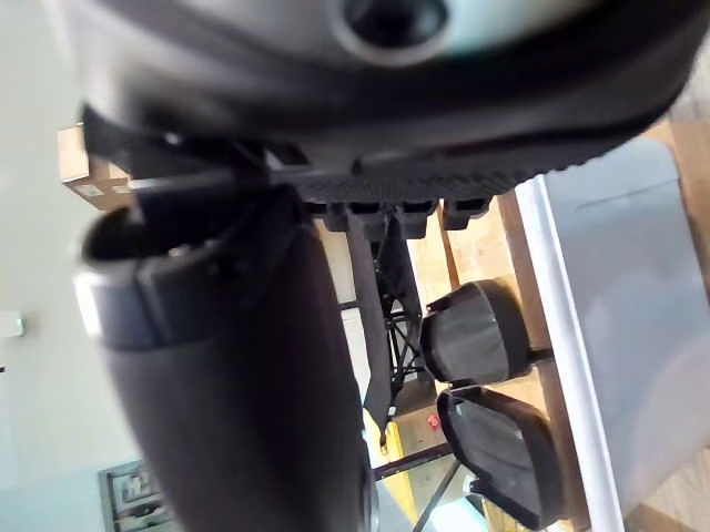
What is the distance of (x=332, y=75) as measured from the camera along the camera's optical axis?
0.045 metres

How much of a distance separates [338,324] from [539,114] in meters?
0.052

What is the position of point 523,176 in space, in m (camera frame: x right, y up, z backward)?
(0.033, 0.020, -0.070)

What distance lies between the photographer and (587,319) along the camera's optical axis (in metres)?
0.369

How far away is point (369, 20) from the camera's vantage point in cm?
4.1

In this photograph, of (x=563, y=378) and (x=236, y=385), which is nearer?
(x=236, y=385)

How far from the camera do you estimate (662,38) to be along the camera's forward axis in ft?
0.147

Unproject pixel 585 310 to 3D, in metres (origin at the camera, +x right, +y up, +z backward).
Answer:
(0.244, -0.043, -0.368)

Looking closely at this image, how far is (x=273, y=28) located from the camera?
4.2cm

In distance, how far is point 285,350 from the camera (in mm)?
57

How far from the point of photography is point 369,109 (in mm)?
49

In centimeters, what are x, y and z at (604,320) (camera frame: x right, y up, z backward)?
(27.4, -5.6, -38.1)

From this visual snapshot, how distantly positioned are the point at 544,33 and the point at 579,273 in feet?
1.283

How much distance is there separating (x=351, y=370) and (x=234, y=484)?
31 mm

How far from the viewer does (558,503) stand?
39.1cm

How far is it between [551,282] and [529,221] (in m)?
0.068

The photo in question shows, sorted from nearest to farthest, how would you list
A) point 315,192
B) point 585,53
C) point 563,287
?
point 585,53, point 315,192, point 563,287

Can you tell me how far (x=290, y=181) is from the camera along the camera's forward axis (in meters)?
0.067

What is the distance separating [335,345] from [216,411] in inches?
1.01

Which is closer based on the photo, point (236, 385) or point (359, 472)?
point (236, 385)

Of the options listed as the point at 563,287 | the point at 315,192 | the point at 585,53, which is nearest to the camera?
the point at 585,53

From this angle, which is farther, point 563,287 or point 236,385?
point 563,287

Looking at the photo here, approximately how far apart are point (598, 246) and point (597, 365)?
134mm
